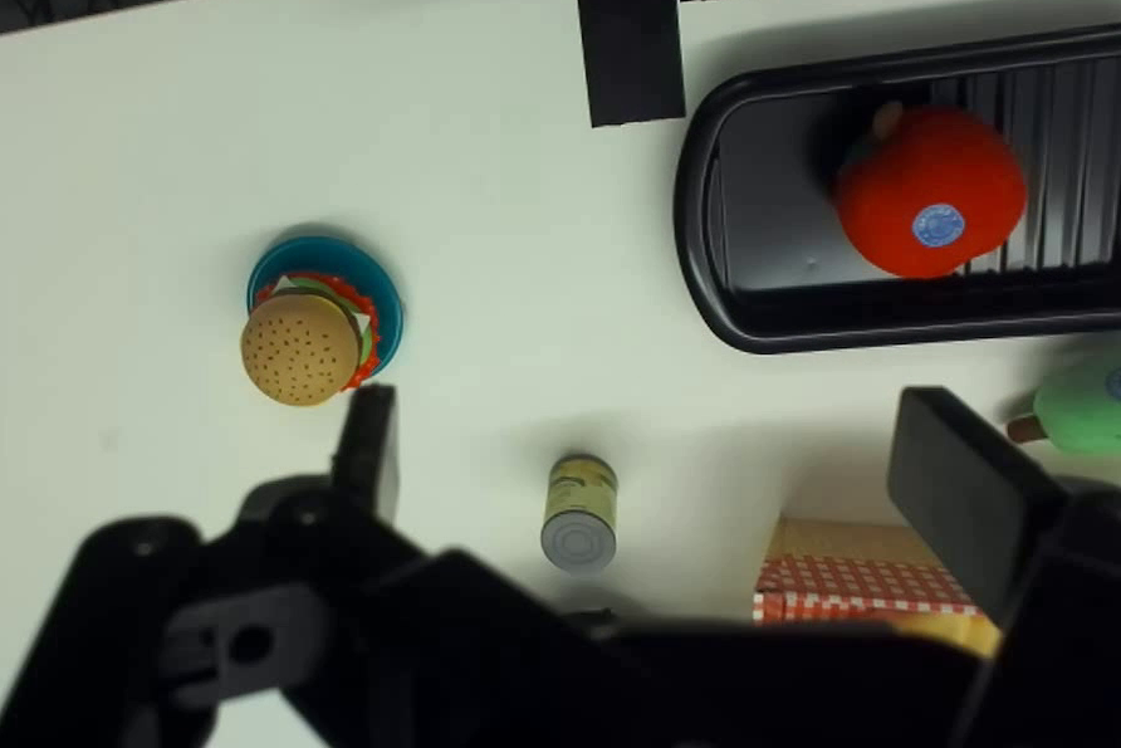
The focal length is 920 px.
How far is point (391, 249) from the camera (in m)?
0.55
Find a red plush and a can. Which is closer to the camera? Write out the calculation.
Red plush: at (931, 192), depth ≈ 41.3 cm
Can: at (579, 507), depth ≈ 52.7 cm
Compare the depths: 41.3 < 52.7
Answer: red plush
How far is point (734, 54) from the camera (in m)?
0.47
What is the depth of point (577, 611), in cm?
62.7
